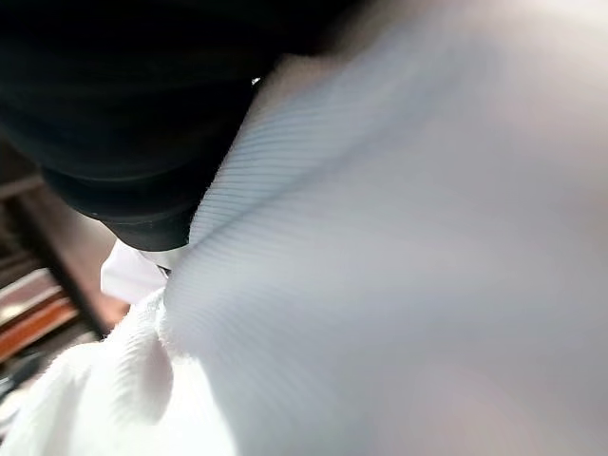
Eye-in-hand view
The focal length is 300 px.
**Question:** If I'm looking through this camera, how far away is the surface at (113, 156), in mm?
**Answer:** 60

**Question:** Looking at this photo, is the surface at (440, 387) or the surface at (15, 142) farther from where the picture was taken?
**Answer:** surface at (15, 142)

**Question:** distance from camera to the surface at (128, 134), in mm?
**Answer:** 58

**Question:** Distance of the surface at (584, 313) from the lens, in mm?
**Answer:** 39

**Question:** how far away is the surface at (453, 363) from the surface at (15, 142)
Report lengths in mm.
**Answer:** 104

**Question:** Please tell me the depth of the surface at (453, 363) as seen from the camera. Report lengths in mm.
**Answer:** 44

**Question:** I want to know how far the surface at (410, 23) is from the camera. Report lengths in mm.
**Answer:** 48

